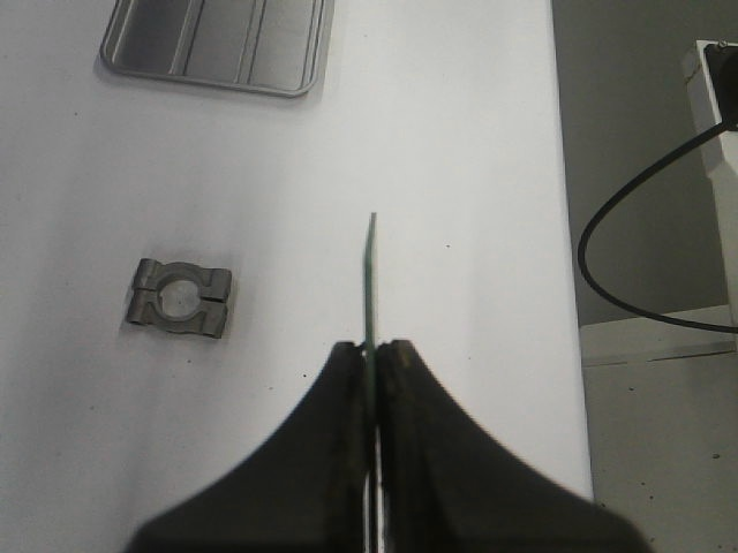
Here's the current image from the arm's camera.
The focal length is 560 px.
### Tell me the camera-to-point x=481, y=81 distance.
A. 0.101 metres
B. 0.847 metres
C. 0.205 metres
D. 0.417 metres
D

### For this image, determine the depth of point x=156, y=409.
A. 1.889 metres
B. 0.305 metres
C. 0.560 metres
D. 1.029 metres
B

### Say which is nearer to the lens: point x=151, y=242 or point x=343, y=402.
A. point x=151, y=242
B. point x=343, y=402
B

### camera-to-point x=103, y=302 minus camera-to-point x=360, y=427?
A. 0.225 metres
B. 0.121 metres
A

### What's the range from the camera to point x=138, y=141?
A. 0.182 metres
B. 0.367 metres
B

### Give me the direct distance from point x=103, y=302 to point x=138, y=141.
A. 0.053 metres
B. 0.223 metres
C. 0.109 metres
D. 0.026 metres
C

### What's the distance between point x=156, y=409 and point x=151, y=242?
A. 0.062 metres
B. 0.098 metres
B

